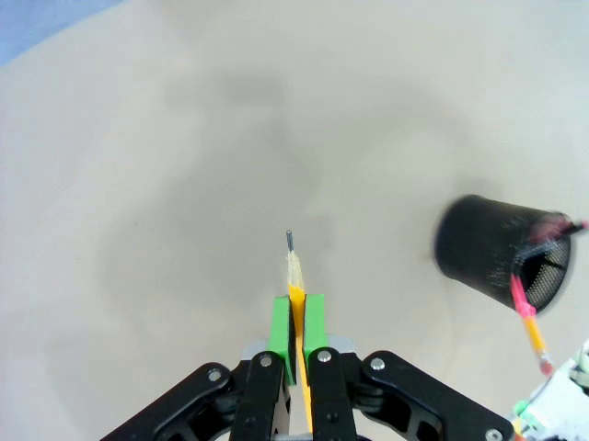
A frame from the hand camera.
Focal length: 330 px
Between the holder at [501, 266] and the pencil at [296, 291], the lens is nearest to the pencil.
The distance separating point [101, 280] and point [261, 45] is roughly 8.2 in.
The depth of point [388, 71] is 9.2 in.
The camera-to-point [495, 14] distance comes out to 9.5 in.
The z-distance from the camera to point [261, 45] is 8.3 in.
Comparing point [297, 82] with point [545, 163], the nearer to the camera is point [297, 82].
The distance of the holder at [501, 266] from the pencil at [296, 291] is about 5.9 in.
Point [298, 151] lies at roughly 9.2 in from the camera.
